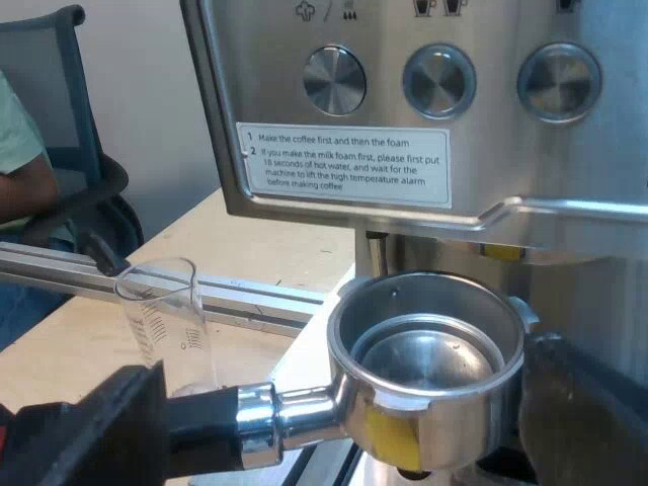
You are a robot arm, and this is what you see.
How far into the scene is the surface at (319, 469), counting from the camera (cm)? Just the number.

33.5

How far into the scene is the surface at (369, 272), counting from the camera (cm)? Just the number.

34.8

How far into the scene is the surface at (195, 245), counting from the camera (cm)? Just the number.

68.5

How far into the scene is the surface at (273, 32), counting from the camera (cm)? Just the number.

17.7

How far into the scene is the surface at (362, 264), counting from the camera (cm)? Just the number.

35.0

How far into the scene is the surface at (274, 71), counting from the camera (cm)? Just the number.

18.3

